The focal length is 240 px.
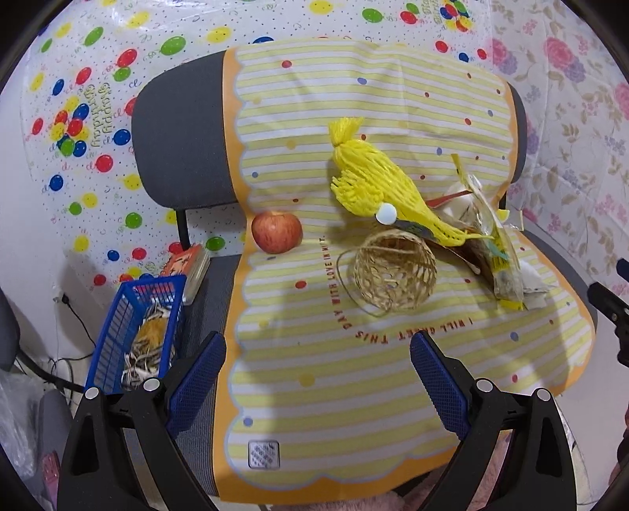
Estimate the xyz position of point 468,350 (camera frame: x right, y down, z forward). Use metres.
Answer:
(0.167, 0.090, 0.219)

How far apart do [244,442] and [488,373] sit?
257mm

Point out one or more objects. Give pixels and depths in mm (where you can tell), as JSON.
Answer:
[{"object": "blue crate", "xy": [133, 326], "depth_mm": 251}, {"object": "yellow net bag", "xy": [377, 188]}, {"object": "apple", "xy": [276, 232], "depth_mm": 364}, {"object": "wicker basket", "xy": [393, 271], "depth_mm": 311}]

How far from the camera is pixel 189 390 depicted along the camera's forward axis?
70 mm

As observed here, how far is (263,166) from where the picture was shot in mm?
345

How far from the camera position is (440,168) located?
0.378 m

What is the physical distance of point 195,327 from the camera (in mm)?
280

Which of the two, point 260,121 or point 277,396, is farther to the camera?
point 260,121

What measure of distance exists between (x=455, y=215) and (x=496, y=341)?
0.632 feet

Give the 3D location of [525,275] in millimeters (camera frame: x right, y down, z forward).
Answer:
(340, 12, 286)

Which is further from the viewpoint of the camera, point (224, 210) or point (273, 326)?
point (224, 210)

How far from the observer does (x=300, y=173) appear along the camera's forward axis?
0.356 m

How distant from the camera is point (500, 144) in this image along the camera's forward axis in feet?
1.137

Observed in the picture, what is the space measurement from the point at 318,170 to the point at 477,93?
372mm

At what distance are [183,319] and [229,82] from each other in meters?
0.355

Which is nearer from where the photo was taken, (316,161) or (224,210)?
(316,161)

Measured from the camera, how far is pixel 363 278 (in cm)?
30.8

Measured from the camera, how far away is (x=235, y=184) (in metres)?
0.358
